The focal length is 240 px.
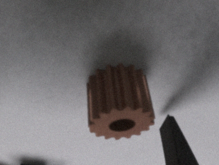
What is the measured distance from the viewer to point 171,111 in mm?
138

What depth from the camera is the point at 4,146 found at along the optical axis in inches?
6.35

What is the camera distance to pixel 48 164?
0.195m

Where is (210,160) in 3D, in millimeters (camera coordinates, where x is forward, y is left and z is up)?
(235, -112, -84)

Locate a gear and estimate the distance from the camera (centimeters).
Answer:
(119, 102), 9.1 centimeters

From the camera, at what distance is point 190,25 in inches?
3.46

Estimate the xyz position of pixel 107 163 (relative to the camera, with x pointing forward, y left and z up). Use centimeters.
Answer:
(20.1, 0.0, -7.0)

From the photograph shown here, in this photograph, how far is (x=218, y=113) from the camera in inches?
5.84

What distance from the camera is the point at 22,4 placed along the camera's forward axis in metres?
0.073

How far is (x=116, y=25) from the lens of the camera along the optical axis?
85 mm

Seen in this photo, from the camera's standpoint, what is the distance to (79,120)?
0.136 metres
